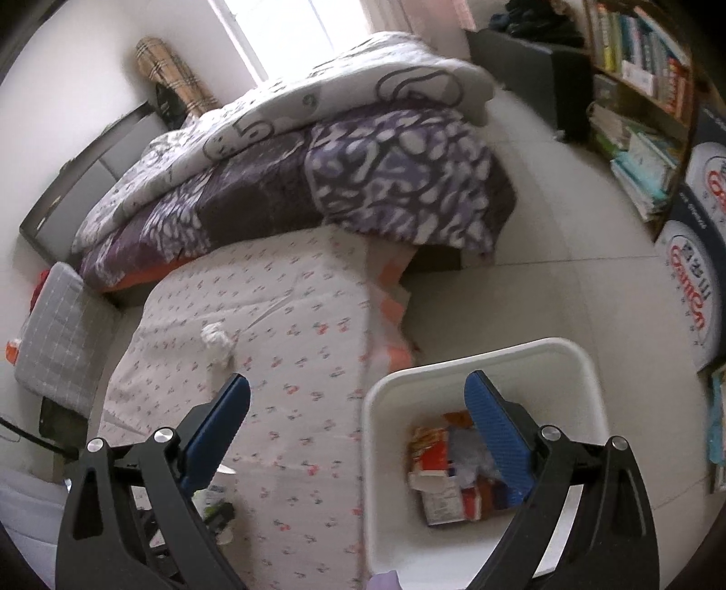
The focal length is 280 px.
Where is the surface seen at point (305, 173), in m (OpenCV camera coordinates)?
(-0.080, -0.196, 0.395)

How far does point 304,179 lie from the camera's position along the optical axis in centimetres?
40.0

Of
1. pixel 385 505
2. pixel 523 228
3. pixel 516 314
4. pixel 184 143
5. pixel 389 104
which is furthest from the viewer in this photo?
pixel 184 143

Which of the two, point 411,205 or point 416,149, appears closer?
point 416,149

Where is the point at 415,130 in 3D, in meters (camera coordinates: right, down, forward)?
(0.082, -0.241, 0.338)

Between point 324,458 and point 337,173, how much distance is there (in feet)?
1.204

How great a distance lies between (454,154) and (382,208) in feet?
0.444

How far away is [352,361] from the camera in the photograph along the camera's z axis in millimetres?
274

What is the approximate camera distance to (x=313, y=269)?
0.364 metres

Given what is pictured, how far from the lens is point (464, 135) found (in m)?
0.342

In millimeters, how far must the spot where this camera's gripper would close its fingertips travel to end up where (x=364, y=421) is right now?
132

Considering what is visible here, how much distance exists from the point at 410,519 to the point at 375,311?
0.968ft

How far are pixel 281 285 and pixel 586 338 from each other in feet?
1.857

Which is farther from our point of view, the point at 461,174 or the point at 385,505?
the point at 461,174

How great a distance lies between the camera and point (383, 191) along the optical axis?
1.245ft

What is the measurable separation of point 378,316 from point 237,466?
0.811 ft

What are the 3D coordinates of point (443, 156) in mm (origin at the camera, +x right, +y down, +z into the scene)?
(120, -200, 340)

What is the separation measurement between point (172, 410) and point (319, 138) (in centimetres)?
49.1

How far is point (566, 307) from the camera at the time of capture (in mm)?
464

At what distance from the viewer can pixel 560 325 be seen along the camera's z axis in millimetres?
452

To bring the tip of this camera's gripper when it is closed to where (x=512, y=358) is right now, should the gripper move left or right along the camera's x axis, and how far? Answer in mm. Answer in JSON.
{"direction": "right", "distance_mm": 145}

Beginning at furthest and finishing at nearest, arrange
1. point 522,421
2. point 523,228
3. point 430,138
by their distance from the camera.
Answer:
point 523,228, point 430,138, point 522,421

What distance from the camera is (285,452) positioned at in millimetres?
246

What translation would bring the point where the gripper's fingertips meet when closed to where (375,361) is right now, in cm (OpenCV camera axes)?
(1.8, 2.7, 15.9)

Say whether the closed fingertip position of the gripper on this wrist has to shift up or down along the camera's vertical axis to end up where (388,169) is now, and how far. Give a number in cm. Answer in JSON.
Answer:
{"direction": "up", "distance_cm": 22.0}

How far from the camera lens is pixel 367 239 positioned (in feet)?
1.447

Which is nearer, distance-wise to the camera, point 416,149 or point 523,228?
point 416,149
